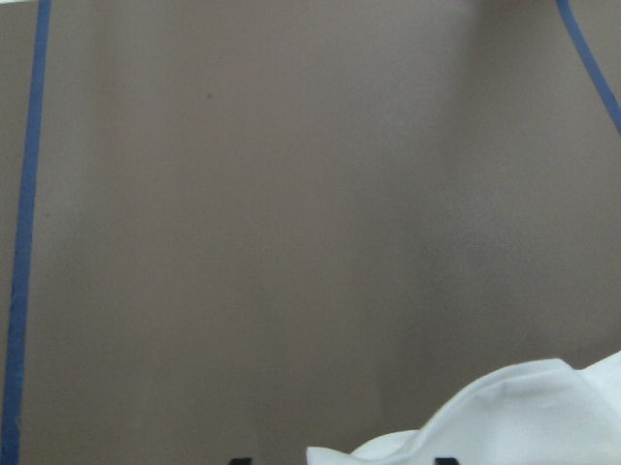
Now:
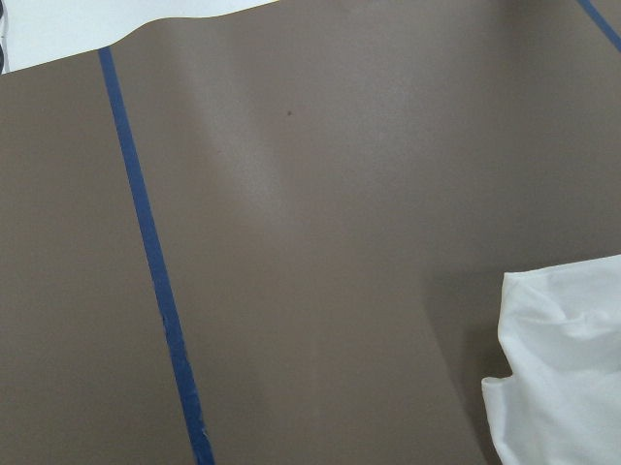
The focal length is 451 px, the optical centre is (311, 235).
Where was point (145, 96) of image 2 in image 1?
[69, 55]
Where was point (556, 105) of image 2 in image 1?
[507, 133]
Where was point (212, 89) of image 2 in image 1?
[139, 58]
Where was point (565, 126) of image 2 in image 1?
[510, 158]
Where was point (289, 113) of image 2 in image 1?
[212, 96]
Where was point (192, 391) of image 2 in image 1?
[19, 374]
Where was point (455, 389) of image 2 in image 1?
[297, 430]
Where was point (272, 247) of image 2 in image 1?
[148, 236]
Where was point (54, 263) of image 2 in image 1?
out of view
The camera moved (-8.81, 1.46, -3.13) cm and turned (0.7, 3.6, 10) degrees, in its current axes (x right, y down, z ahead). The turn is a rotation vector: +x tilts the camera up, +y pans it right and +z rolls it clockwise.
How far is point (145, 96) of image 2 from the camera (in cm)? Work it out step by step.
In image 1: (69, 55)
Lens distortion: small
With the camera's turn undone = (69, 55) rotated by (-0.7, -3.6, -10) degrees = (4, 103)
Shift in x = 4 - 145 = -141 px
Pixels from centre = 4 - 311 = -307 px
Depth = (focal length * move right - pixels from centre * move ahead) / shift = (451 * (-8.81) - (-307) * (-3.13)) / (-141) = (-3973.31 - 960.91) / (-141) = -4934.22 / (-141) = 35.0 cm
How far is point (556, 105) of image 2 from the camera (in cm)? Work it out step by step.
In image 1: (507, 133)
Lens distortion: small
With the camera's turn undone = (507, 133) rotated by (-0.7, -3.6, -10) degrees = (454, 112)
Shift in x = 454 - 556 = -102 px
Pixels from centre = 454 - 311 = 143 px
Depth = (focal length * move right - pixels from centre * move ahead) / shift = (451 * (-8.81) - 143 * (-3.13)) / (-102) = (-3973.31 - (-447.59)) / (-102) = -3525.72 / (-102) = 34.6 cm
